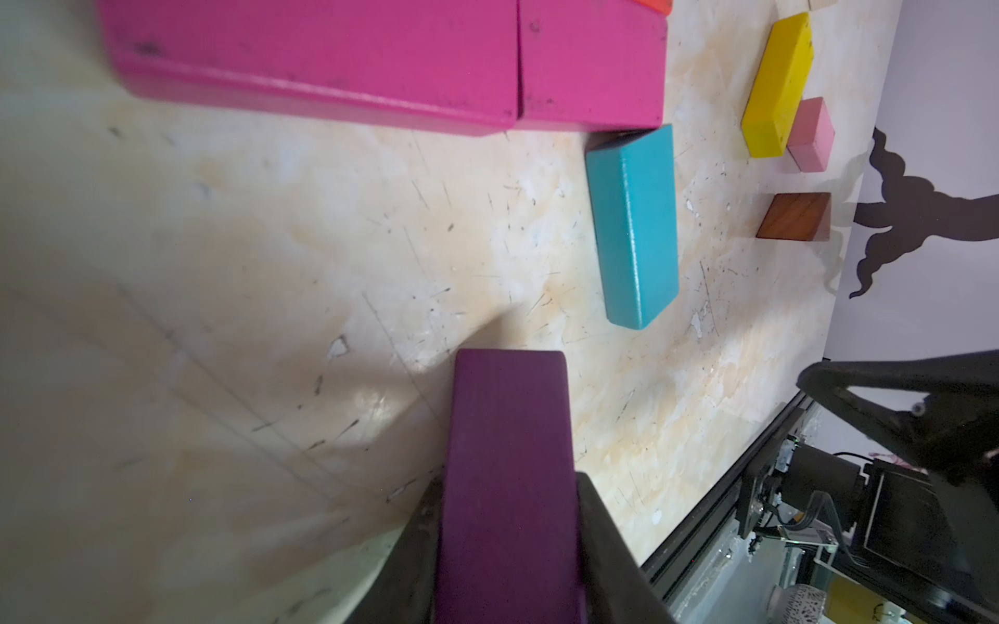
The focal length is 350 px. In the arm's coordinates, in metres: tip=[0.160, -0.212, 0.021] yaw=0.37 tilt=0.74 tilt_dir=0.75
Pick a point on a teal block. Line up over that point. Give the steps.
Teal block: pixel (629, 167)
Going straight down, the gripper lands at: (473, 470)
Gap right in the picture ≈ 0.047 m
Gap up in the picture ≈ 0.083 m
Picture right, in the arm's axes = (cos(yaw), sin(yaw)) = (cos(0.37), sin(0.37)) = (0.932, 0.362)
Picture up, in the arm's axes = (-sin(yaw), cos(yaw)) = (-0.362, 0.932)
Move = gap right × picture right + gap up × picture up = 0.047 × (0.932, 0.362) + 0.083 × (-0.362, 0.932) = (0.014, 0.094) m
Target = tip + move = (0.160, -0.212) + (0.014, 0.094) = (0.174, -0.118) m
Length of the move = √(0.014² + 0.094²) = 0.095 m
Lined up to begin with (within 0.02 m)? 0.095 ≥ 0.02, so no
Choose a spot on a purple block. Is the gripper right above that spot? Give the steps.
Purple block: pixel (508, 564)
Going straight down, the gripper lands at: (473, 470)
Gap right in the picture ≈ -0.015 m (measured parallel to the ground, though from here the point appears right of the landing spot)
Gap up in the picture ≈ 0.006 m (measured parallel to the ground, though from here the point appears below the landing spot)
Picture right, in the arm's axes = (cos(yaw), sin(yaw)) = (cos(0.37), sin(0.37)) = (0.932, 0.362)
Picture up, in the arm's axes = (-sin(yaw), cos(yaw)) = (-0.362, 0.932)
Move = gap right × picture right + gap up × picture up = -0.015 × (0.932, 0.362) + 0.006 × (-0.362, 0.932) = (-0.016, 0.000) m
Target = tip + move = (0.160, -0.212) + (-0.016, 0.000) = (0.144, -0.212) m
Length of the move = √((-0.016)² + 0.000²) = 0.016 m
Lined up (within 0.02 m)? 0.016 < 0.02, so yes
